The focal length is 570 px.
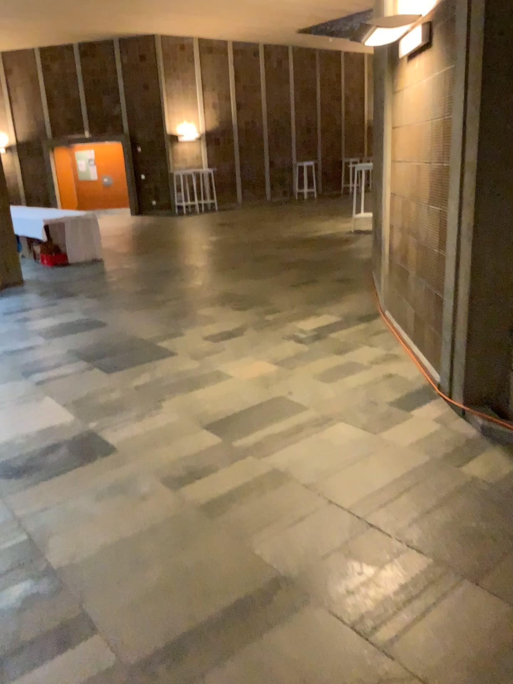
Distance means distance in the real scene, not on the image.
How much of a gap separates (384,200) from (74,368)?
280 cm

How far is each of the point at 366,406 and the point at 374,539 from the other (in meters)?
1.21

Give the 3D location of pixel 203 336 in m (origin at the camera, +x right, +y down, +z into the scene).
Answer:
(-0.43, 0.02, 4.66)

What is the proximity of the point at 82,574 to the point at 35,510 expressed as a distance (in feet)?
1.76

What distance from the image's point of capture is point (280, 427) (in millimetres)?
3115

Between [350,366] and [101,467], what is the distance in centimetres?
185

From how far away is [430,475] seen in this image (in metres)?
2.58

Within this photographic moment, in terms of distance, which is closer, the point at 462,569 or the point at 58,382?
the point at 462,569

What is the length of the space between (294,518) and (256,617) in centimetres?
54

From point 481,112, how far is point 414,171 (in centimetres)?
114

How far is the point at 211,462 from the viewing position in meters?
2.80

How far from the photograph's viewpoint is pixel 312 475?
2643mm

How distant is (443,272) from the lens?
3246 millimetres

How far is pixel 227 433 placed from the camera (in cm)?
308

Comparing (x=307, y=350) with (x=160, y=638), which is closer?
(x=160, y=638)

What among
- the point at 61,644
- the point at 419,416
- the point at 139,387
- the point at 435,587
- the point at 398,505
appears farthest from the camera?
the point at 139,387

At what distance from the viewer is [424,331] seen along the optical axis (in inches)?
148

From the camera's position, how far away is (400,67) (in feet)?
13.2

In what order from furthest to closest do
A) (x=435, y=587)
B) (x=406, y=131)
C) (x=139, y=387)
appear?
(x=406, y=131)
(x=139, y=387)
(x=435, y=587)

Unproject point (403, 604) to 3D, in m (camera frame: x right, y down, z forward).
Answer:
(0.48, 0.88, 1.87)

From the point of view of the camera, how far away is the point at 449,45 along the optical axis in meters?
3.01

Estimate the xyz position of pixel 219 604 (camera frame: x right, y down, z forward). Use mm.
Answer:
(-121, 899, 1912)

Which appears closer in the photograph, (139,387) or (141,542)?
(141,542)
